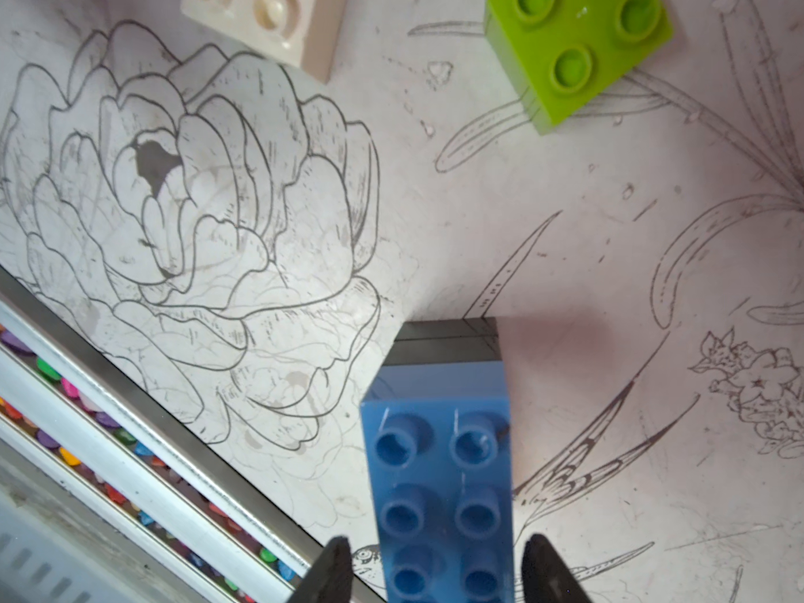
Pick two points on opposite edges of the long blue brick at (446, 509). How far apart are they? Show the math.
Physical size ~ 2.9 cm
Opposite edges: (375, 513), (510, 506)
Apparent size = sqrt((510 - 375)**2 + (513 - 506)**2) = 135 px
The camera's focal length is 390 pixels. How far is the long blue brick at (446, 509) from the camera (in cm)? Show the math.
Depth = focal length * physical size / apparent size = 390 * 2.9 / 135 = 8.4 cm
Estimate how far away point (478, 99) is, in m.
0.112
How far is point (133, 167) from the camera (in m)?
0.127
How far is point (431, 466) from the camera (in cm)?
8.1
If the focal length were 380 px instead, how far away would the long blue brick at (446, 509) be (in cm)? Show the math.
Depth = focal length * physical size / apparent size = 380 * 2.9 / 135 = 8.2 cm
